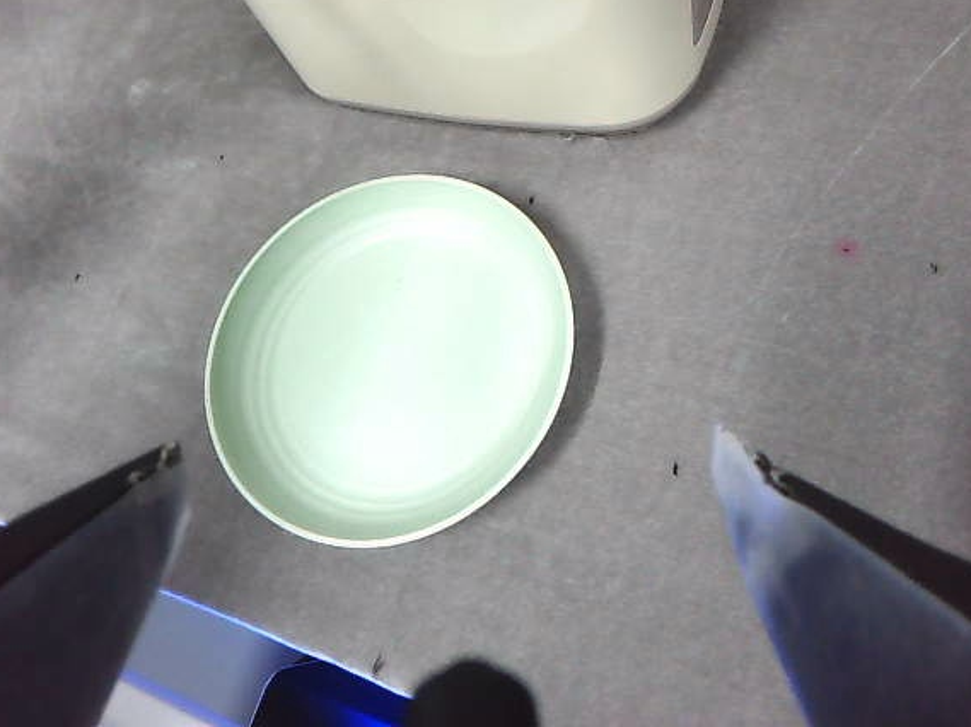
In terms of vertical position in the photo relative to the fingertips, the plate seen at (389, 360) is further up.
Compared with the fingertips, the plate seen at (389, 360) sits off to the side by 4 cm left.
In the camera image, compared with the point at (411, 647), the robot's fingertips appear higher.
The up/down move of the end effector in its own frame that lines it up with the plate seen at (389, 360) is 10 cm down.
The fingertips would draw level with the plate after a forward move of 26 cm.
